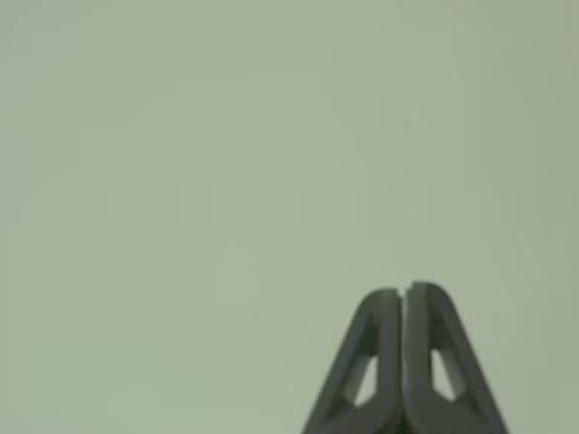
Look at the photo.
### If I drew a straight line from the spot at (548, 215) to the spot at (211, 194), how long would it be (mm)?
278 mm.

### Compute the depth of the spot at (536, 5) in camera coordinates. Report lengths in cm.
52.5 cm.

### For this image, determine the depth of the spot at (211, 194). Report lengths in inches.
22.2 in.

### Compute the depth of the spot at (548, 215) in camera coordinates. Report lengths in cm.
61.2 cm.

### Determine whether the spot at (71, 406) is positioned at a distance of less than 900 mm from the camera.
Yes.

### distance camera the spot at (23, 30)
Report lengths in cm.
51.1 cm.

